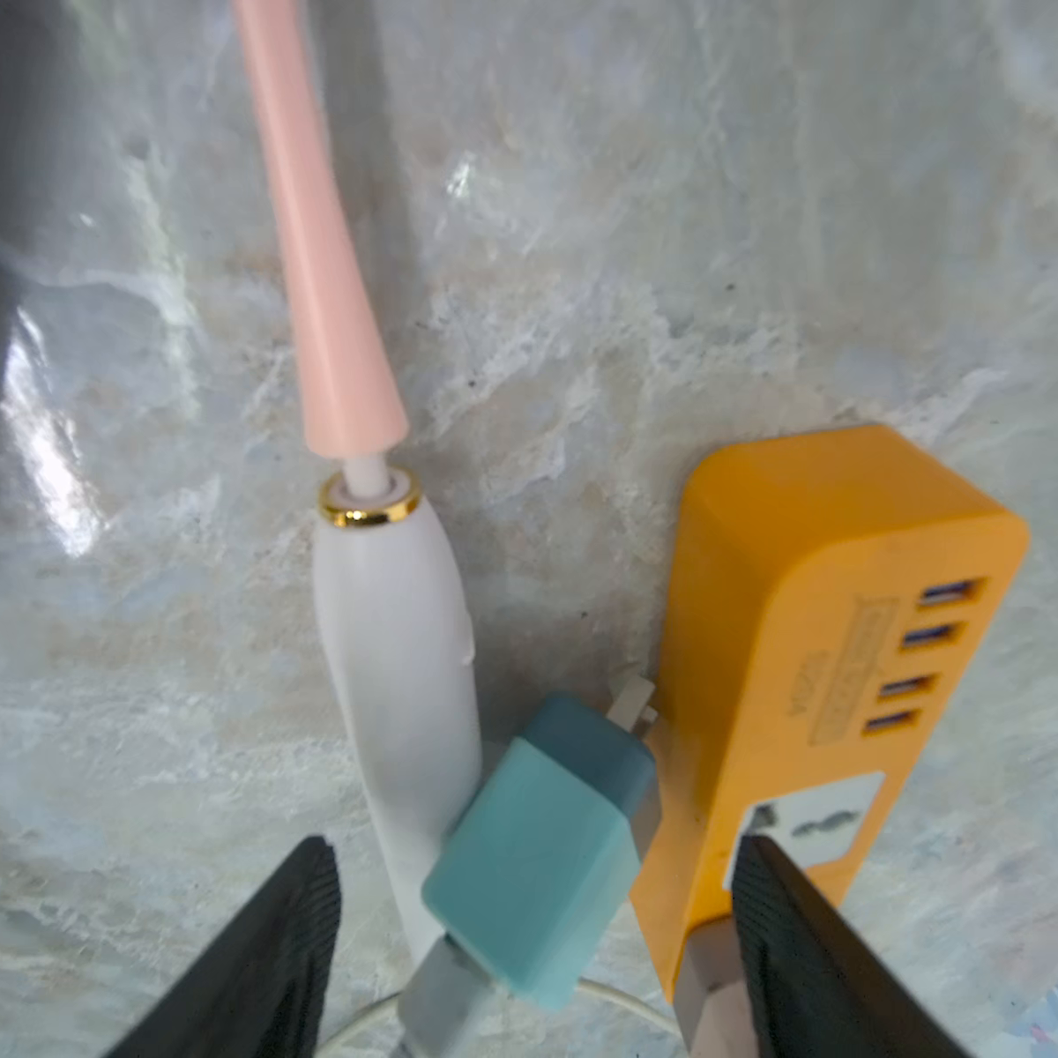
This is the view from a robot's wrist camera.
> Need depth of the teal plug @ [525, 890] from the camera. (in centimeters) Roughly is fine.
About 10 cm.
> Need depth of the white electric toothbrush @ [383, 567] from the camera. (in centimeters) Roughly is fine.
About 8 cm.
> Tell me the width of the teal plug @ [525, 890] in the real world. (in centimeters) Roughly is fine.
About 3 cm.
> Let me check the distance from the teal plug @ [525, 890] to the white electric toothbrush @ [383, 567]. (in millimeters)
About 61 mm.
